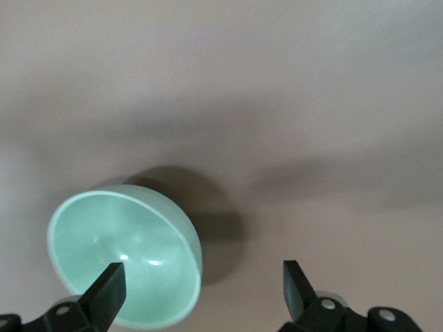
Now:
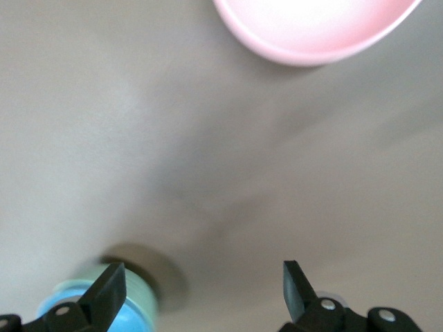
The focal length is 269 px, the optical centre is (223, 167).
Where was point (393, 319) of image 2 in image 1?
on the gripper
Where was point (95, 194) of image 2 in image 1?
[173, 74]
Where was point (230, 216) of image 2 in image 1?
[377, 158]
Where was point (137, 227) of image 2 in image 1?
[216, 145]
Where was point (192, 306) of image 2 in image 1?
[244, 286]
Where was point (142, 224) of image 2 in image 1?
[228, 141]
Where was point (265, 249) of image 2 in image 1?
[403, 222]
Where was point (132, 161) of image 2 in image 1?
[261, 28]
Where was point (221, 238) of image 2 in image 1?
[344, 190]
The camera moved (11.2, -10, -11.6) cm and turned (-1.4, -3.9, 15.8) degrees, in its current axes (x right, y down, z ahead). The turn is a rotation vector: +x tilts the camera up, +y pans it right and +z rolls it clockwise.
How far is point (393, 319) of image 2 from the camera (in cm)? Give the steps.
Same point in image 1: it moves with the camera, so can't triangulate
Estimated depth ≈ 9.2 cm
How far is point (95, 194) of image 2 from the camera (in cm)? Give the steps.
Same point in image 1: (173, 74)
Lens distortion: small
With the camera's turn undone = (173, 74) rotated by (1.4, 3.9, -15.8) degrees = (167, 83)
Shift in y = 83 - 194 = -111 px
Pixels from centre = 83 - 167 = -84 px
Depth = (focal length · move down - pixels from centre · move ahead) / shift = (269 · (-10) - (-84) · (-11.6)) / (-111) = (-2690 - 974.4) / (-111) = -3664.4 / (-111) = 33.0 cm
